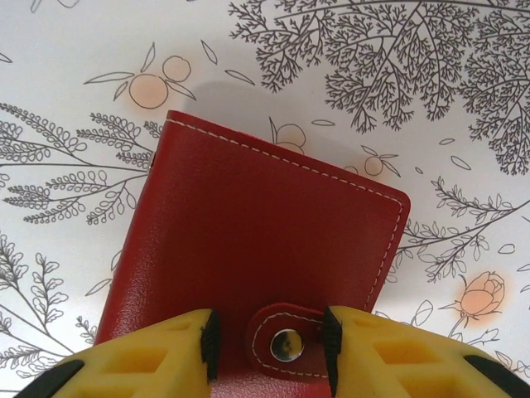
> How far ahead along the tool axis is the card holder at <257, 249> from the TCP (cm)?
0.9
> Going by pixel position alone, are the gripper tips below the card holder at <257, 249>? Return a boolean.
True
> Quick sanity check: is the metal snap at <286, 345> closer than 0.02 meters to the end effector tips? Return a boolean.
True
